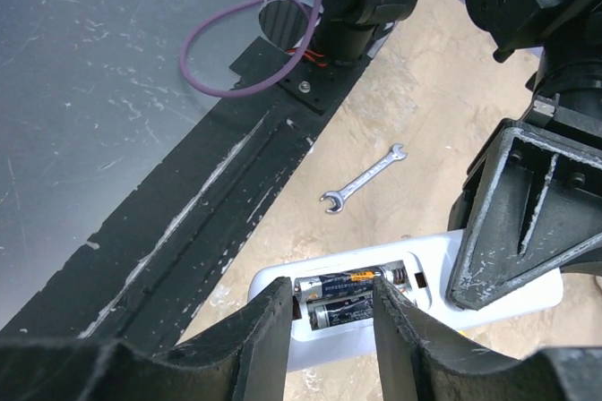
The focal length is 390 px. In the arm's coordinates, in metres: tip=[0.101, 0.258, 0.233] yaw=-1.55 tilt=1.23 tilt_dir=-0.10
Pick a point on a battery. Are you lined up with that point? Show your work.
Battery: pixel (345, 284)
Spot straight below the gripper: (322, 293)
Offset right in the image ≈ 0.009 m
Offset up in the image ≈ 0.005 m
Image right, in the arm's axes = (cos(yaw), sin(yaw)) = (cos(-1.55), sin(-1.55)) = (0.021, -1.000)
Image up, in the arm's axes = (-sin(yaw), cos(yaw)) = (1.000, 0.021)
Move = offset right × image right + offset up × image up = 0.009 × (0.021, -1.000) + 0.005 × (1.000, 0.021) = (0.005, -0.009) m
New position = tip + move = (0.101, 0.258) + (0.005, -0.009) = (0.106, 0.249) m
Length of the move = √(0.005² + (-0.009)²) = 0.010 m
Lined up (within 0.02 m)? 0.010 < 0.02, so yes
